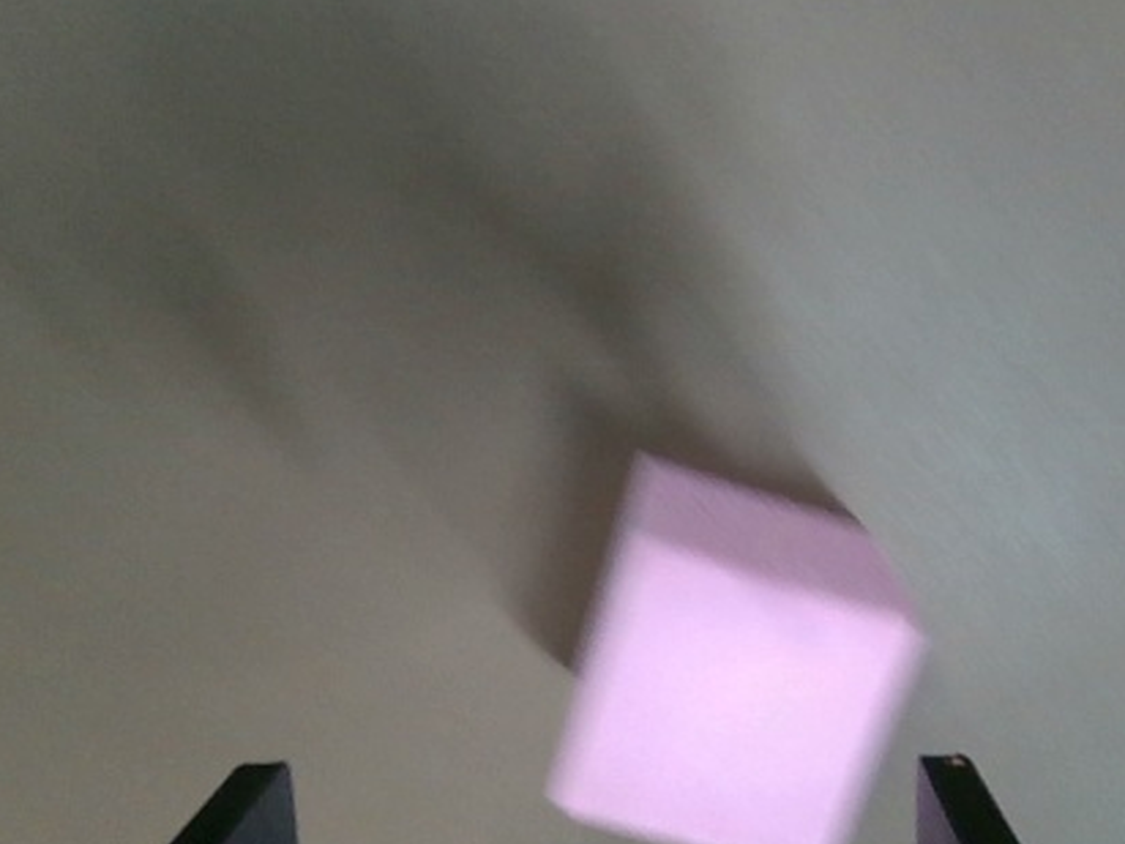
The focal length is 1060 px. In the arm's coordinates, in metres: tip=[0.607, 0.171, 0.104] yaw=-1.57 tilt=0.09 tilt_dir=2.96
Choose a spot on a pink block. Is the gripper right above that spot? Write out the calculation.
Pink block: at (755, 640)
Going straight down, the gripper lands at: (625, 635)
Offset right in the picture ≈ 0.026 m
Offset up in the picture ≈ -0.001 m
Picture right, in the arm's axes = (cos(yaw), sin(yaw)) = (cos(-1.57), sin(-1.57)) = (0.001, -1.000)
Picture up, in the arm's axes = (-sin(yaw), cos(yaw)) = (1.000, 0.001)
Move = offset right × picture right + offset up × picture up = 0.026 × (0.001, -1.000) + (-0.001) × (1.000, 0.001) = (-0.001, -0.026) m
New position = tip + move = (0.607, 0.171) + (-0.001, -0.026) = (0.606, 0.145) m
Length of the move = √((-0.001)² + (-0.026)²) = 0.026 m
Lined up (within 0.02 m)? 0.026 ≥ 0.02, so no
